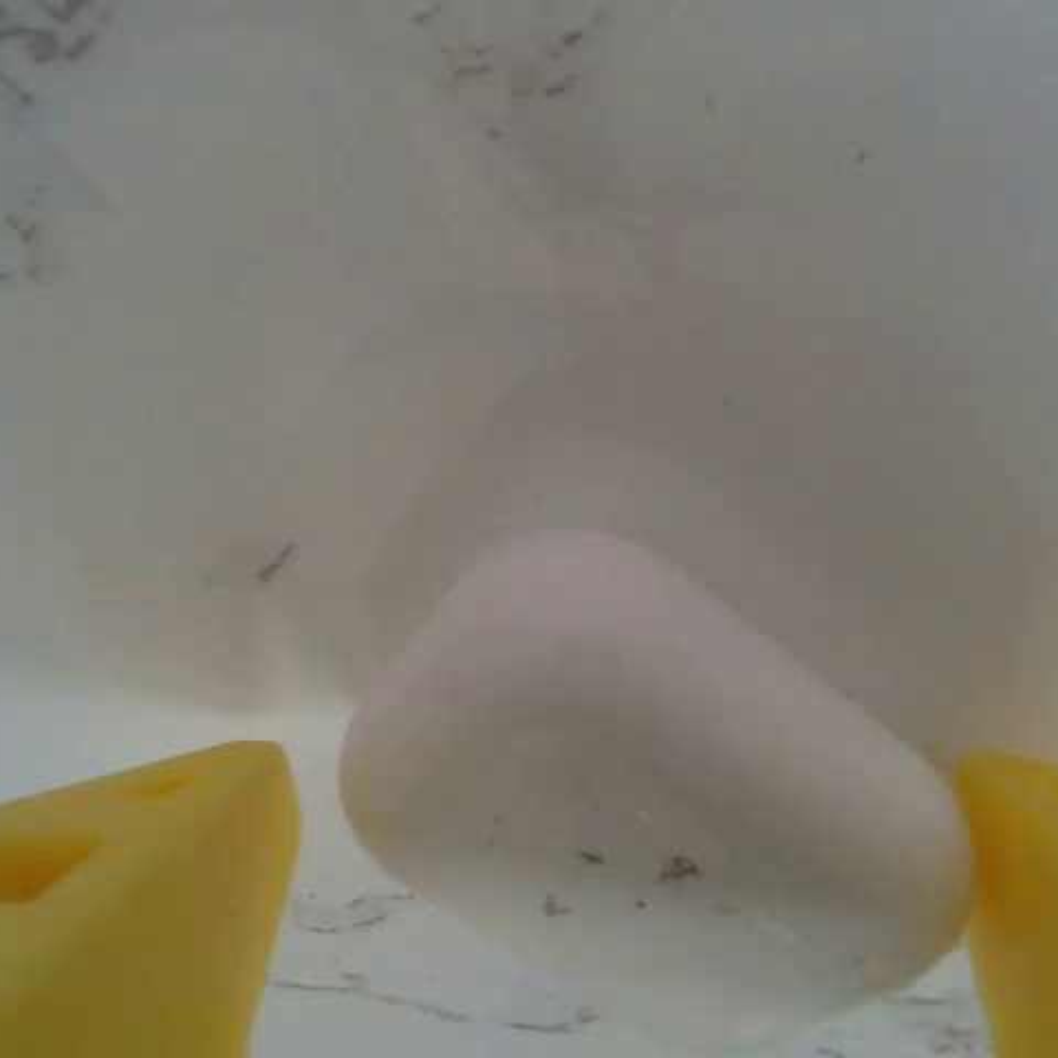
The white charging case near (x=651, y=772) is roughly 40 mm across.
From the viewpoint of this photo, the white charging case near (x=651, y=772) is 74 mm away.
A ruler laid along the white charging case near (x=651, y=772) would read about 57 mm.
